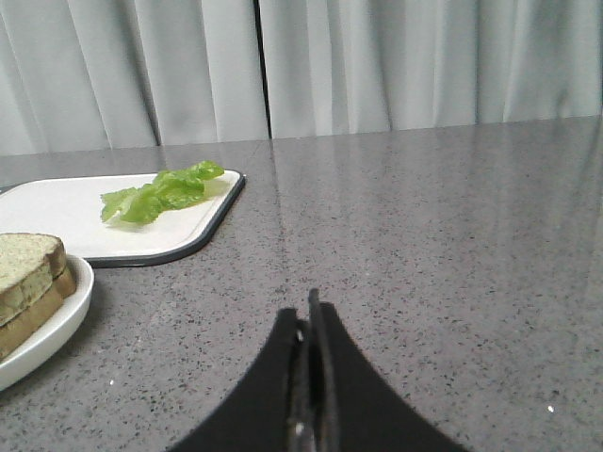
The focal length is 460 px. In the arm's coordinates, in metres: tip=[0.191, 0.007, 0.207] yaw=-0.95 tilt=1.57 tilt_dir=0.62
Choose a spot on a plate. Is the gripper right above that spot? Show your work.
Plate: pixel (42, 344)
Where the gripper would land: below the image
Gap right in the image ≈ -0.159 m
Gap up in the image ≈ 0.123 m
Image right, in the arm's axes = (cos(yaw), sin(yaw)) = (cos(-0.95), sin(-0.95)) = (0.582, -0.813)
Image up, in the arm's axes = (-sin(yaw), cos(yaw)) = (0.813, 0.582)
Move = gap right × image right + gap up × image up = -0.159 × (0.582, -0.813) + 0.123 × (0.813, 0.582) = (0.007, 0.201) m
Goal = tip + move = (0.191, 0.007) + (0.007, 0.201) = (0.198, 0.208) m
Length of the move = √(0.007² + 0.201²) = 0.201 m
Lined up (within 0.02 m)? 0.201 ≥ 0.02, so no
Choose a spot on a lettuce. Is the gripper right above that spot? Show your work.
Lettuce: pixel (174, 190)
Where the gripper would land: below the image
Gap right in the image ≈ -0.148 m
Gap up in the image ≈ 0.376 m
Image right, in the arm's axes = (cos(yaw), sin(yaw)) = (cos(-0.95), sin(-0.95)) = (0.582, -0.813)
Image up, in the arm's axes = (-sin(yaw), cos(yaw)) = (0.813, 0.582)
Move = gap right × image right + gap up × image up = -0.148 × (0.582, -0.813) + 0.376 × (0.813, 0.582) = (0.220, 0.339) m
Goal = tip + move = (0.191, 0.007) + (0.220, 0.339) = (0.411, 0.346) m
Length of the move = √(0.220² + 0.339²) = 0.404 m
Lined up (within 0.02 m)? 0.404 ≥ 0.02, so no
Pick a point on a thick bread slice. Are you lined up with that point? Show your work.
Thick bread slice: pixel (24, 325)
Where the gripper would land: below the image
Gap right in the image ≈ -0.189 m
Gap up in the image ≈ 0.154 m
Image right, in the arm's axes = (cos(yaw), sin(yaw)) = (cos(-0.95), sin(-0.95)) = (0.582, -0.813)
Image up, in the arm's axes = (-sin(yaw), cos(yaw)) = (0.813, 0.582)
Move = gap right × image right + gap up × image up = -0.189 × (0.582, -0.813) + 0.154 × (0.813, 0.582) = (0.015, 0.243) m
Goal = tip + move = (0.191, 0.007) + (0.015, 0.243) = (0.206, 0.250) m
Length of the move = √(0.015² + 0.243²) = 0.243 m
Lined up (within 0.02 m)? 0.243 ≥ 0.02, so no
